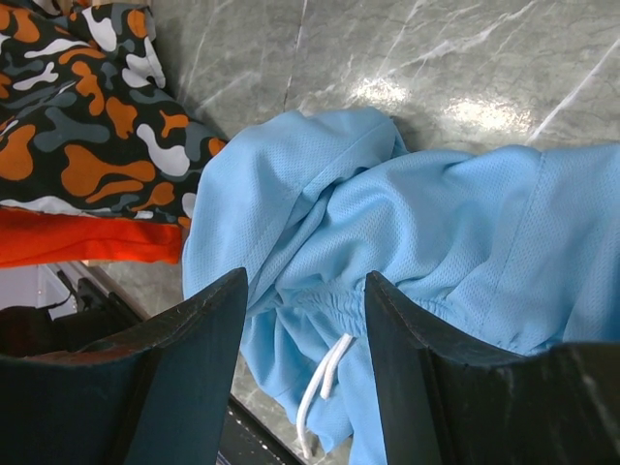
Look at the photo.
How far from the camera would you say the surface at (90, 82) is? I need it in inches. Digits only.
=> 12.6
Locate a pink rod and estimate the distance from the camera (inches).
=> can't see any pink rod
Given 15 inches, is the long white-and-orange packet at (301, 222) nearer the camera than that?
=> not found
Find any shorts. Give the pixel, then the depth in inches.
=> (436, 223), 7.8 inches
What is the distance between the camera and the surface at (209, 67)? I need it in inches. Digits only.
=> 14.1
